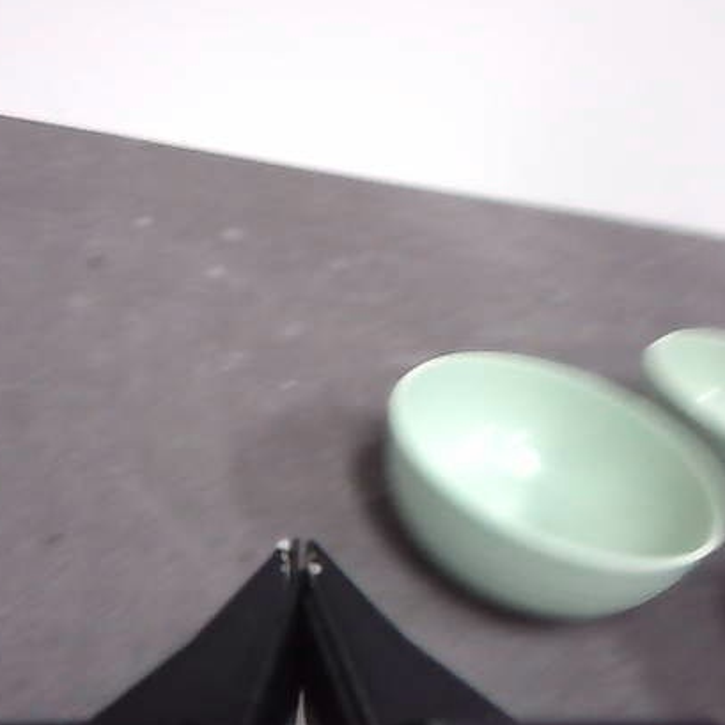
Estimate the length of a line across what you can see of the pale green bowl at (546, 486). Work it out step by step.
True size ≈ 12.1 cm
Opposite edges: (389, 410), (693, 563)
Size in the image = sqrt((693 - 389)^2 + (563 - 410)^2) = 340 px
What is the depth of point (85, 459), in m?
0.34
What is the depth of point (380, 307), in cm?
54.1
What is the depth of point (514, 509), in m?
0.37
